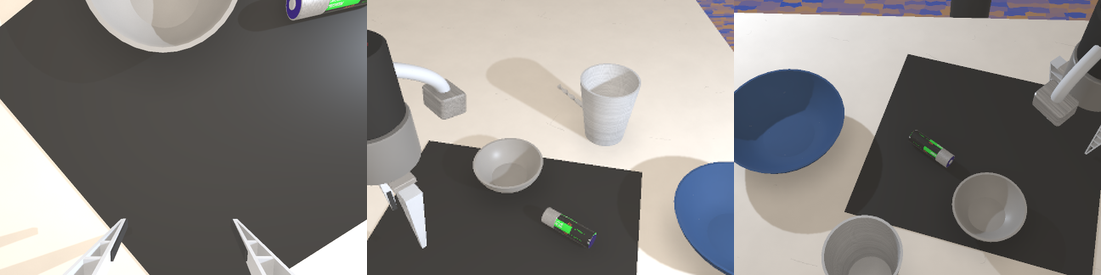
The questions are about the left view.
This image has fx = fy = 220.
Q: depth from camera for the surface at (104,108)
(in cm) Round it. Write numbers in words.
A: Seventeen centimetres.
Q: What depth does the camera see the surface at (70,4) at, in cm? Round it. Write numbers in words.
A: Sixteen centimetres.
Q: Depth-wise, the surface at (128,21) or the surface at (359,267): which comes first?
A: The surface at (128,21).
